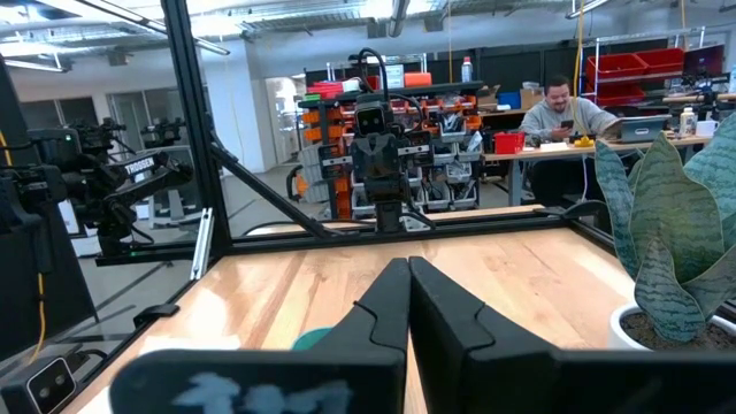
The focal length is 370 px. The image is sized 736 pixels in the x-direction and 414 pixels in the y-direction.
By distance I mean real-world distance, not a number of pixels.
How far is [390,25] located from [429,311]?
555.4 centimetres

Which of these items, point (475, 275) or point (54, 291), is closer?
point (475, 275)

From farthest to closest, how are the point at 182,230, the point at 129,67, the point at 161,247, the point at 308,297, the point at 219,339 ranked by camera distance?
the point at 129,67 → the point at 182,230 → the point at 161,247 → the point at 308,297 → the point at 219,339

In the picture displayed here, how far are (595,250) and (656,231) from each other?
1.487 feet

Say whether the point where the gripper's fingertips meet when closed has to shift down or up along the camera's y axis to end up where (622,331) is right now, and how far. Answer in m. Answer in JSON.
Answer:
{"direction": "down", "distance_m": 0.086}

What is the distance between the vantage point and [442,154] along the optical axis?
8.695 ft

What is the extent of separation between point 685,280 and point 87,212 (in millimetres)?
959

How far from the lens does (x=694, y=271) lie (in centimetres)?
26.5

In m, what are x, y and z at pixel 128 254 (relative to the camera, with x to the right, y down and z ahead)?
(-0.535, 0.101, 0.811)

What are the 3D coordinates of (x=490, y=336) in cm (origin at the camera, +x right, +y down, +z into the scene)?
(2.0, 2.1, 6.0)

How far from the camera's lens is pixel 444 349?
0.223ft

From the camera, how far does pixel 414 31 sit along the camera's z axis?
4.988m

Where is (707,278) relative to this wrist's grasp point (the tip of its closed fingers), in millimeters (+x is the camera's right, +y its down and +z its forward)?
(230, 31, 150)

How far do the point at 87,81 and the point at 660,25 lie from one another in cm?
757.3

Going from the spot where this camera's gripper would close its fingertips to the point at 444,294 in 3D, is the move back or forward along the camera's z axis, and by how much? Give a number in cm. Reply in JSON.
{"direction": "back", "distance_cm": 3.2}

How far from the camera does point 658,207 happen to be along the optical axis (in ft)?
0.825

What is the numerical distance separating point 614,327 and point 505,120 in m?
5.044

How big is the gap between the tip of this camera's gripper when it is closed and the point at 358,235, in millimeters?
695

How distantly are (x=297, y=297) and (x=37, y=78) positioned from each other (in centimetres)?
620.6

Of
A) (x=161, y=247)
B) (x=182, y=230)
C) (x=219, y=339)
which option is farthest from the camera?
(x=182, y=230)

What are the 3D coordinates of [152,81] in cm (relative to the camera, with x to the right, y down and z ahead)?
(-290.9, -171.0, 489.3)

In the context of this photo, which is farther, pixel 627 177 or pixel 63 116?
pixel 63 116

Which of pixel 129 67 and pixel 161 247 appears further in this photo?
pixel 129 67

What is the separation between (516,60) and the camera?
16.011 feet

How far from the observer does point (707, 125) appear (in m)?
2.739

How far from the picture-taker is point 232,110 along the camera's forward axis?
5162 mm

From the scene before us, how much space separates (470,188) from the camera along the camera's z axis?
9.079 ft
